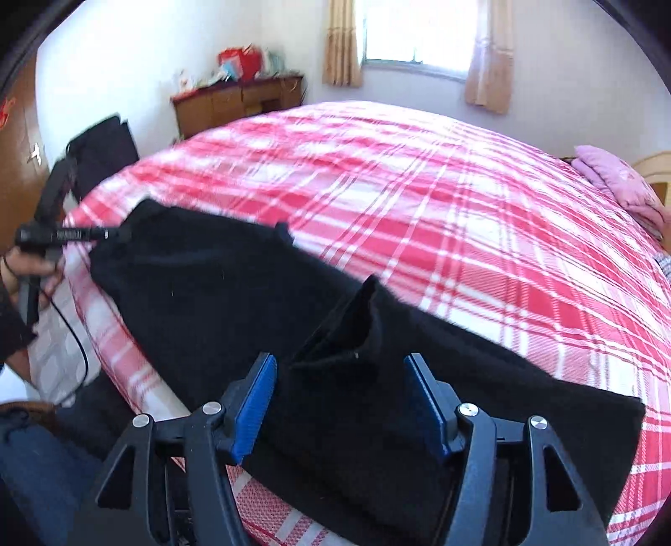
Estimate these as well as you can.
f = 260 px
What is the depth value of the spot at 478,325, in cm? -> 17.4 centimetres
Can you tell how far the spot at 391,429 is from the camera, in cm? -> 11.4 centimetres
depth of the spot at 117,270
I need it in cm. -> 21.1 centimetres
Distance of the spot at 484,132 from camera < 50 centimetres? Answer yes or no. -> No
